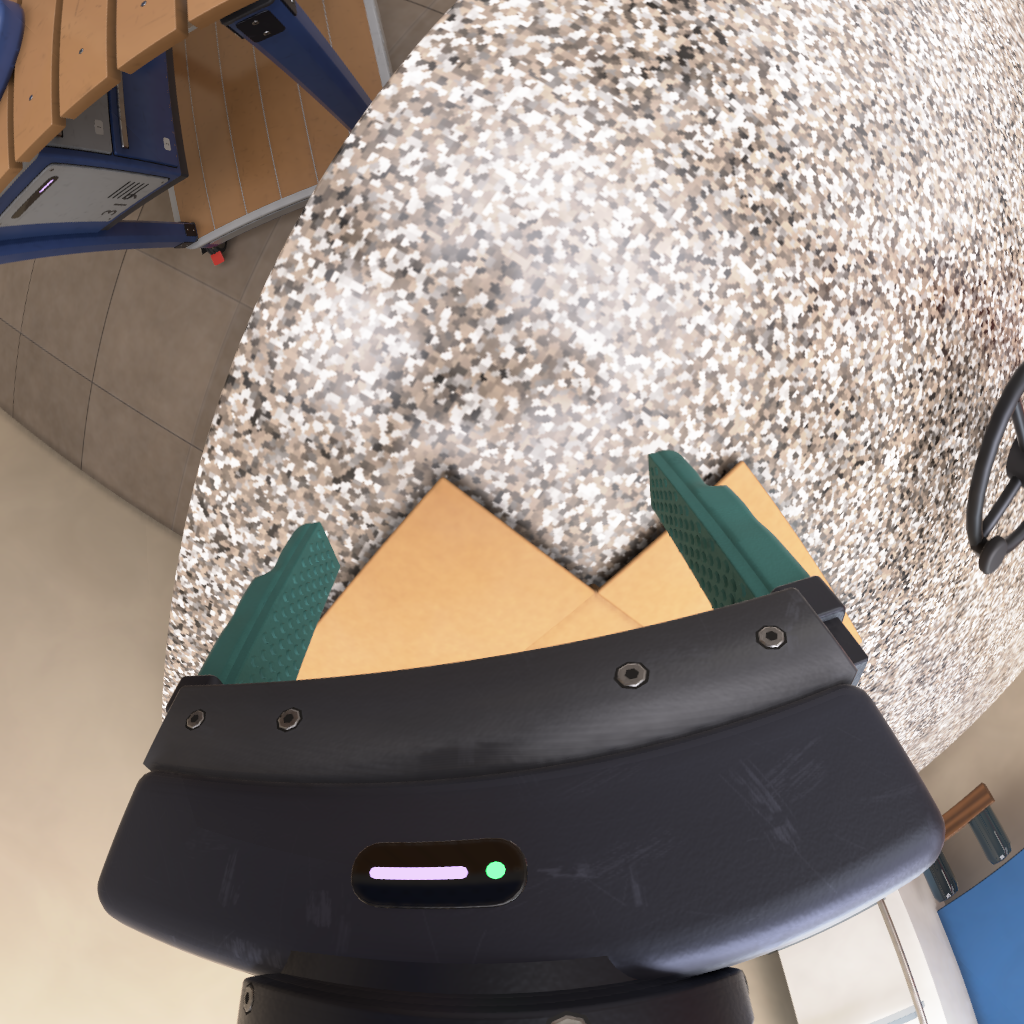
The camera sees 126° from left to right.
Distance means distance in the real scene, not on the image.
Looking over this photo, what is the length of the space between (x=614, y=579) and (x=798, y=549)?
0.112 m

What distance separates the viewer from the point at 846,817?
3.1 cm

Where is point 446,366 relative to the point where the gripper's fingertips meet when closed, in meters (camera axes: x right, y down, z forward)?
(-0.018, -0.061, 0.035)

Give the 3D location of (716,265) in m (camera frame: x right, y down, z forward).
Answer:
(0.089, -0.107, 0.169)

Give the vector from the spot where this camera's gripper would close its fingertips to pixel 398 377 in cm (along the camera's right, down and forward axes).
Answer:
(-3.9, -5.8, 3.6)

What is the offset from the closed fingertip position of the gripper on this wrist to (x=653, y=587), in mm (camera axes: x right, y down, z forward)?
(84, 40, 84)

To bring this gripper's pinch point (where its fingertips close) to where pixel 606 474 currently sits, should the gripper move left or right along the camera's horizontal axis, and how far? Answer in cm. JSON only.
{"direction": "right", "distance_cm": 5.4}

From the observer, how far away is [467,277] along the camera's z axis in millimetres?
170

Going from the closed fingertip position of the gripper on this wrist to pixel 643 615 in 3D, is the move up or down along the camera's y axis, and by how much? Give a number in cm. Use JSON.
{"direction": "down", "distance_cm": 5.7}

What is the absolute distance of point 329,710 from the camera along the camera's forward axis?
61 millimetres

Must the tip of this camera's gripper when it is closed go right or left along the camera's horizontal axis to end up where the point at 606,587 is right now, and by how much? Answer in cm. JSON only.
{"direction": "right", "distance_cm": 5.8}

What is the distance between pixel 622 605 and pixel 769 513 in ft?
0.305

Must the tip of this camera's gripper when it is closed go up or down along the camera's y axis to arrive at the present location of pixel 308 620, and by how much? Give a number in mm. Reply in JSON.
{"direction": "down", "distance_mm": 32}

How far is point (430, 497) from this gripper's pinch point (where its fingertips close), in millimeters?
59

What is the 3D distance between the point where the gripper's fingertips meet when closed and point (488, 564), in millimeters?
75

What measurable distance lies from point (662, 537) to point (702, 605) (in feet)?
0.189

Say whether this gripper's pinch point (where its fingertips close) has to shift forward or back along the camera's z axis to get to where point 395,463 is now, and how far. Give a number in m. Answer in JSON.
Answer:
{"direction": "forward", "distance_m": 0.055}

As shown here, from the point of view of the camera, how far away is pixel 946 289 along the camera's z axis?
0.165 m

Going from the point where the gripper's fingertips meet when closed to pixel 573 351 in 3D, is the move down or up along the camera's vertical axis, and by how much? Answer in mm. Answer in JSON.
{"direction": "up", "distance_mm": 68}

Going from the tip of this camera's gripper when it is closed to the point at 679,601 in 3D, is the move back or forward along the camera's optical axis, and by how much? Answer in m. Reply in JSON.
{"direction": "forward", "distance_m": 0.090}
